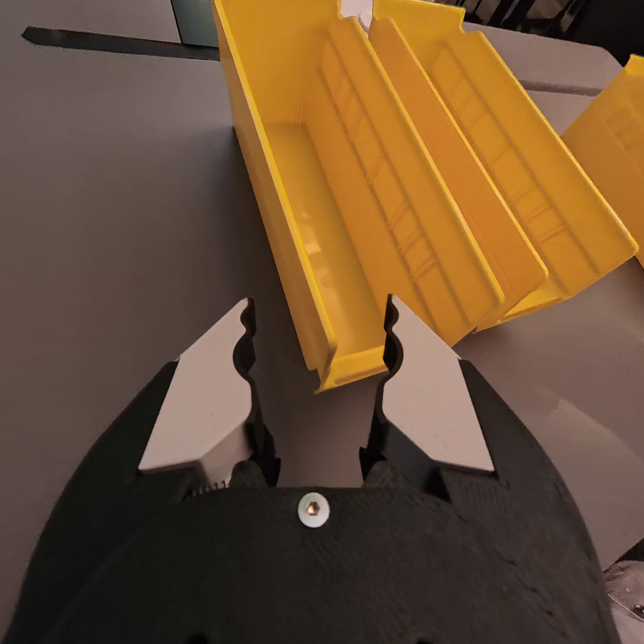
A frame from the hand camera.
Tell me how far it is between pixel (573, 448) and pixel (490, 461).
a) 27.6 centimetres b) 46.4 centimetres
a)
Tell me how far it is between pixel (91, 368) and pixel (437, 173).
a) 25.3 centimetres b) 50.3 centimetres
a)
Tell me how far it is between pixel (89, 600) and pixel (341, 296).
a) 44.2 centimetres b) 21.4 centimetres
b)
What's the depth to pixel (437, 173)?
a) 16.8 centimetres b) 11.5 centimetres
a)
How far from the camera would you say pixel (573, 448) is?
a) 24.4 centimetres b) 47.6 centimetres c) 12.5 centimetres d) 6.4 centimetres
a)
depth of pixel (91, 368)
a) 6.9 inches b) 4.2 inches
a)
